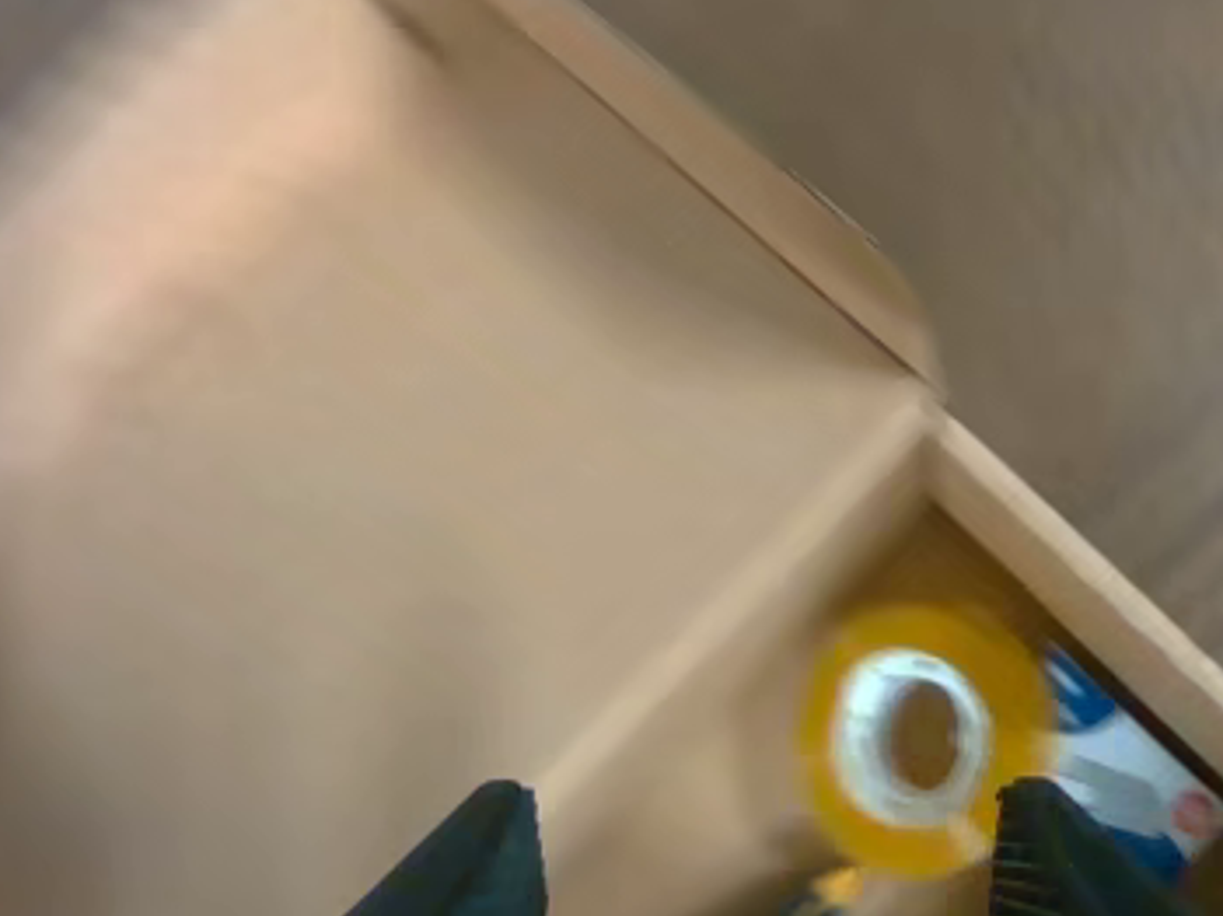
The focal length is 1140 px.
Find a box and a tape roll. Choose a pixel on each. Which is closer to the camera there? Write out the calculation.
Box: at (340, 456), depth ≈ 20.8 cm
Tape roll: at (924, 732), depth ≈ 24.8 cm
Compare the depths: 20.8 < 24.8
Closer: box
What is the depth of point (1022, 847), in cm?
8.5
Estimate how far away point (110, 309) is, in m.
0.22
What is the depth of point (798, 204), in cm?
19.0
